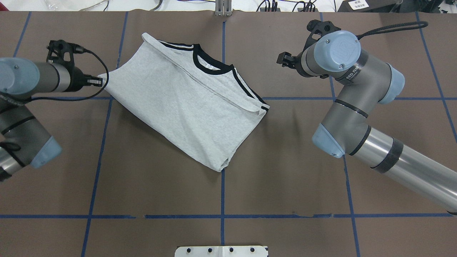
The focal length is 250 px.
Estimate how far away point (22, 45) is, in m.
0.975
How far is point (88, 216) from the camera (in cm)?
75.2
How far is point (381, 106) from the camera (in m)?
0.893
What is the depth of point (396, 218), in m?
0.762
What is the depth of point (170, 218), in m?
0.754
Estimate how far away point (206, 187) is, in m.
0.787
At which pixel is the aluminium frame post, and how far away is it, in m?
(223, 8), 0.991 m
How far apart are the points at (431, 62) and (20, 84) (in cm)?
130.7
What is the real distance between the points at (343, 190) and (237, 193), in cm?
33.6
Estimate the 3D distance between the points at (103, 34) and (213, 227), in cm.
84.2
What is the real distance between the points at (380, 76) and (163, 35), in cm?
79.4
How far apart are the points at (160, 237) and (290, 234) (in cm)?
38.4
